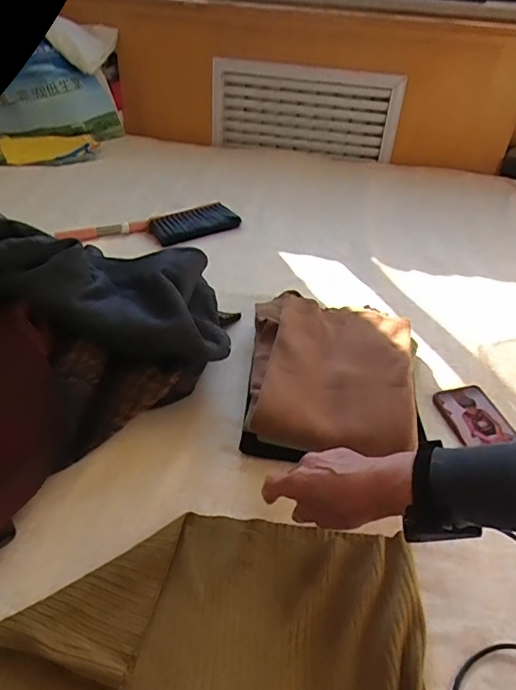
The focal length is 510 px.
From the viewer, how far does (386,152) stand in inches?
58.79

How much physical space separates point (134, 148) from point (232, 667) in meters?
1.182

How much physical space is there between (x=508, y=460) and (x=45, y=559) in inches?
17.89

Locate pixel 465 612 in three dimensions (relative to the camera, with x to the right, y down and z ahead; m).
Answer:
(0.211, 0.271, 0.513)

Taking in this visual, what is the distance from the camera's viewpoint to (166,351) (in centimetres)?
64.4

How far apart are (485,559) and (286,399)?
284 millimetres

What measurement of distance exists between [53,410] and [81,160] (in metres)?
0.847

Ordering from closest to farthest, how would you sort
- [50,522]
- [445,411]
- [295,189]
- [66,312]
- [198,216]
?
[50,522]
[66,312]
[445,411]
[198,216]
[295,189]

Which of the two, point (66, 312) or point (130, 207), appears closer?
point (66, 312)

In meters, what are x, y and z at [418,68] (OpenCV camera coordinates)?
(0.352, -0.607, 1.113)

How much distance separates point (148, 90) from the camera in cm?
147.2

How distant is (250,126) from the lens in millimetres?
1507

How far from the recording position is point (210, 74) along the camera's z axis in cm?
139.4

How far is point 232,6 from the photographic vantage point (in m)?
1.196

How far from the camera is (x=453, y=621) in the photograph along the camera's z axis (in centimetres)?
50.8

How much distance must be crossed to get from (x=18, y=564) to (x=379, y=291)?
2.381 ft

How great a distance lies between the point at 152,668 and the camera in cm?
44.3

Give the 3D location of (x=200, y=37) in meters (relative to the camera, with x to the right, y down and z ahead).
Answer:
(-0.150, -0.799, 1.316)

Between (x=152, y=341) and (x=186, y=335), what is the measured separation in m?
0.044

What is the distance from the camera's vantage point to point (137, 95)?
1.490 meters

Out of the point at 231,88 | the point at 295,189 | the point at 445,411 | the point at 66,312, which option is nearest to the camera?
the point at 66,312

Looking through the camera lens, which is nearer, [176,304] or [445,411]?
[176,304]
